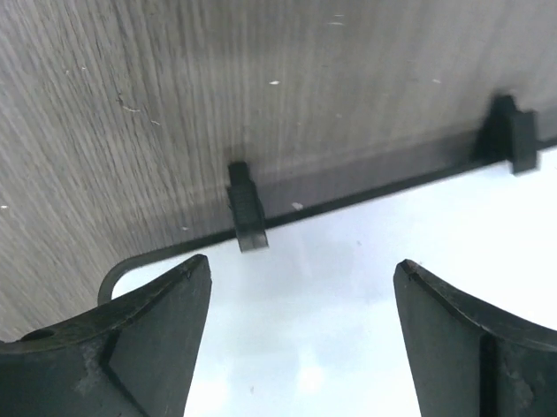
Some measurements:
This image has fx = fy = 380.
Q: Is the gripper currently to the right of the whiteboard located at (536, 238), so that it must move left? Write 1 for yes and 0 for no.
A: 0
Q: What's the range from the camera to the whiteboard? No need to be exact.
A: 21 cm
